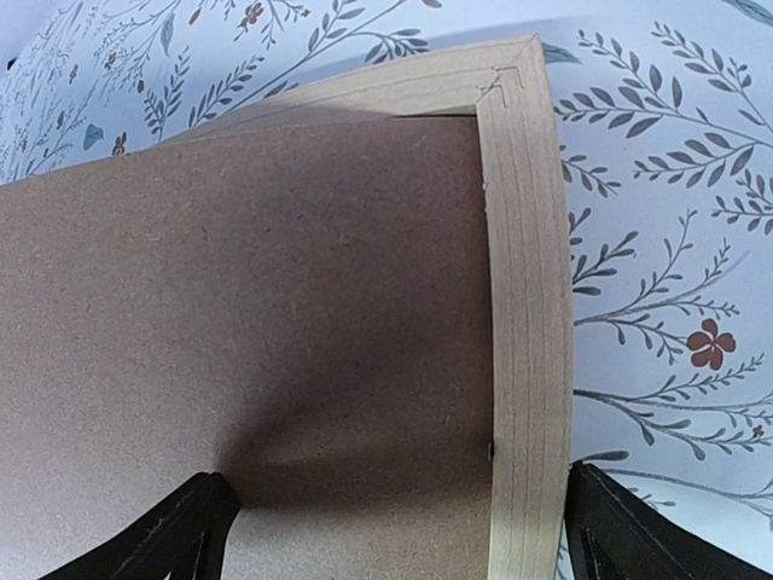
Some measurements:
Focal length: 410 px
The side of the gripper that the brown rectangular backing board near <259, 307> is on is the left.
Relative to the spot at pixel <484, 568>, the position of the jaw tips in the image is higher.
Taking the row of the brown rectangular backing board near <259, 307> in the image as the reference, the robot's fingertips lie below it.
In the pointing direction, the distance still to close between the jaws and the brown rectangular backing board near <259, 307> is 2.6 centimeters.
